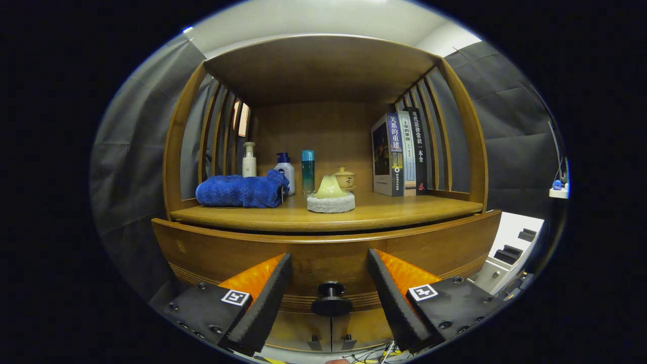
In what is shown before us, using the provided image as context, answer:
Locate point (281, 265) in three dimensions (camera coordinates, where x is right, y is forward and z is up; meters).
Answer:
(-0.039, 0.121, -0.073)

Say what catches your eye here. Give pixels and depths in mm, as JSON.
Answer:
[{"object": "drawer", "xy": [323, 253], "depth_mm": 150}, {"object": "grey sponge", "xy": [331, 205], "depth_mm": 245}, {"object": "folded blue towel", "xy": [241, 190], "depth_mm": 263}, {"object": "small lidded cup", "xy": [345, 178], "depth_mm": 478}]

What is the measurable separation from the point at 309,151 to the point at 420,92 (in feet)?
1.30

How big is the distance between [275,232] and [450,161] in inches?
14.96

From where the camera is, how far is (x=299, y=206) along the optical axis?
303 millimetres

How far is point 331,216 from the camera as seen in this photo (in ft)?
0.73

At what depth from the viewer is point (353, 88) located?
1.443 ft

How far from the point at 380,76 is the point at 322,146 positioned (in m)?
0.33

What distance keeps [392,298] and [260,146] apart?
60.8 cm

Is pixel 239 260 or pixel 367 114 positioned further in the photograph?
pixel 367 114

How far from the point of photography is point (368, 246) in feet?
0.49

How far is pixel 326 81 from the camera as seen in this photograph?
391 millimetres

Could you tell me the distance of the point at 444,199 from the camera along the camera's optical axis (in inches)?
11.31

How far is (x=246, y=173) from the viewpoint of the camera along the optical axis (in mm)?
461

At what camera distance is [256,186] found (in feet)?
0.89

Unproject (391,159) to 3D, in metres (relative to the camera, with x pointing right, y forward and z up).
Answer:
(0.160, 0.388, 0.084)

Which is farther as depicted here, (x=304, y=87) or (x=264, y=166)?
(x=264, y=166)

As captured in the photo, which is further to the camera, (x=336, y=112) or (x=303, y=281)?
(x=336, y=112)
